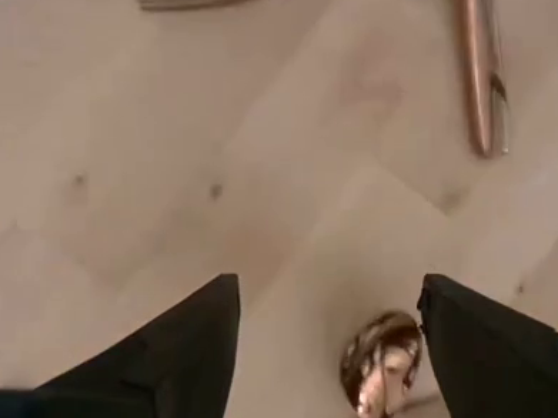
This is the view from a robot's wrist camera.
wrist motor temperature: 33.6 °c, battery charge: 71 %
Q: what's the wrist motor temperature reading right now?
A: the wrist motor temperature is 33.6 °c.
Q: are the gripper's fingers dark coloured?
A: yes, they're dark
Q: How far away does the surface at (x=458, y=147) sit from the point where this was shot?
A: 192 millimeters.
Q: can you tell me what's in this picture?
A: it's a blurry view of a pale wood-look surface with dark gripper fingers at the bottom, a shiny coppery rounded thing near them, a slim copper-coloured item at the top right, and the edge of something at the top left.
Q: Say the depth of the point seen at (x=378, y=364).
A: 187 millimeters.
Q: In this picture, how far from the camera is the surface at (x=504, y=264)?
A: 196 millimeters.
Q: Estimate depth: the surface at (x=351, y=393).
A: 188 millimeters.
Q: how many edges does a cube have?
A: a cube has 12 edges.
